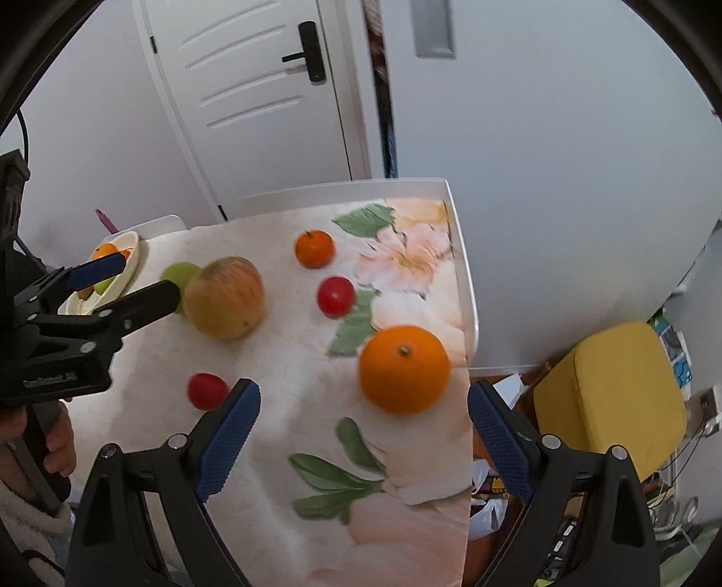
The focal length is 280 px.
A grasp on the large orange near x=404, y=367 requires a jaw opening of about 5 cm.
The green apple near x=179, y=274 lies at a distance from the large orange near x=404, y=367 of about 23 cm.
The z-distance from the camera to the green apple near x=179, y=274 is 23 cm.
